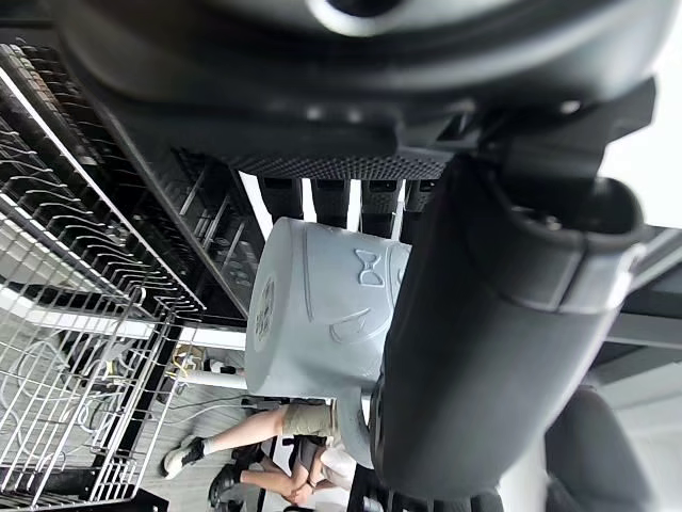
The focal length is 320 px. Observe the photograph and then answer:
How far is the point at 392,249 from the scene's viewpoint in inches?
4.51

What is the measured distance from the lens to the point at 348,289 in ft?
0.341

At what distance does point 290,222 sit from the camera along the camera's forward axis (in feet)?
0.374

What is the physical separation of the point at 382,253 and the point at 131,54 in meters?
0.083

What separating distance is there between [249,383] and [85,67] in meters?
0.108

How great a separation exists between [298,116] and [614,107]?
0.045m

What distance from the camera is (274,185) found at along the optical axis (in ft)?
0.354

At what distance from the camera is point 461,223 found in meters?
0.047

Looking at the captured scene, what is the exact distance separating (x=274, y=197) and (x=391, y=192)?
43mm

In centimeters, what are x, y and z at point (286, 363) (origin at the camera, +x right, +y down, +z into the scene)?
(-2.2, 2.8, 10.0)

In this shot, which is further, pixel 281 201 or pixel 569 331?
pixel 281 201

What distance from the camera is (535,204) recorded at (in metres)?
0.047

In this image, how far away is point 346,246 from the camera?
0.360 feet

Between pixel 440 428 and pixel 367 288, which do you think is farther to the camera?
pixel 367 288

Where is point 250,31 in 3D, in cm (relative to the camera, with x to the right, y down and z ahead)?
(-1.3, -2.9, 3.8)

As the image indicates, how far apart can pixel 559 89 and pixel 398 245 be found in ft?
0.251

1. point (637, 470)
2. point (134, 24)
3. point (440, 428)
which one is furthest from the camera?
point (637, 470)

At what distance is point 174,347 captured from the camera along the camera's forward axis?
638 mm

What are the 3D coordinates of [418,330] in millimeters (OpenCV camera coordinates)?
(11, 10, 57)

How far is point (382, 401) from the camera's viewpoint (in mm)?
74

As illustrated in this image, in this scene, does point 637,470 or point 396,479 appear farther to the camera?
point 637,470

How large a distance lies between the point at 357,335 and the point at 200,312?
0.676 metres

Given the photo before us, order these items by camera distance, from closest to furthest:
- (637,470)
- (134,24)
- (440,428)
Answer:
(134,24) < (440,428) < (637,470)
